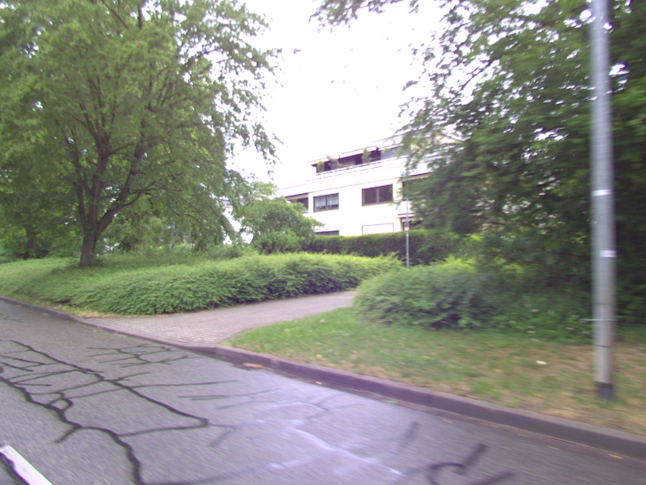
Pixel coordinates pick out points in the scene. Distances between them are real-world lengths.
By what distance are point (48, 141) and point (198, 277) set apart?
552cm

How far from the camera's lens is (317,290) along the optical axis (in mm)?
16419

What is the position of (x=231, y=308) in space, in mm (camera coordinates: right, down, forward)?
(-2692, 1880, 13704)

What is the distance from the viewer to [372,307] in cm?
960

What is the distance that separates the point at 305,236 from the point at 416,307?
16.1m

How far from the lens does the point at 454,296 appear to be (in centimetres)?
751

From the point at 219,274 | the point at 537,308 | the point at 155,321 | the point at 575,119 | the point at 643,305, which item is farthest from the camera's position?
the point at 219,274

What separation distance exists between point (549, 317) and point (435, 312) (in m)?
1.84

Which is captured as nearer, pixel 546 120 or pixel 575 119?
pixel 575 119

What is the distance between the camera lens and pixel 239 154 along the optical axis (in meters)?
18.6

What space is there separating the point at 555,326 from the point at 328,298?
9.48 m

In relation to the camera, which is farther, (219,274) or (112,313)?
(219,274)

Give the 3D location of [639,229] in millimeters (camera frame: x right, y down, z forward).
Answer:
(4555, -188, 6614)

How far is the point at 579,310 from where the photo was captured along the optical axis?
6.81 meters

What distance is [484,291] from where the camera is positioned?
24.0ft

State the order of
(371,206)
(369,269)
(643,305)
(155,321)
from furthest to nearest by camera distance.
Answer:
1. (371,206)
2. (369,269)
3. (155,321)
4. (643,305)

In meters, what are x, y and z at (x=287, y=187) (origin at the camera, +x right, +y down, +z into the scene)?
(-3.05, -4.64, 40.36)

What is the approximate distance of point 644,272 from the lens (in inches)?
250

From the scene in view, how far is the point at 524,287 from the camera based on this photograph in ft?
27.5

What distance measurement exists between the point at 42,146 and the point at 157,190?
18.3ft

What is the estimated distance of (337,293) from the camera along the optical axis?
16.9m

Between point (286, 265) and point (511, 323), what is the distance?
986 cm

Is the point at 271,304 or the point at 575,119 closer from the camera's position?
the point at 575,119
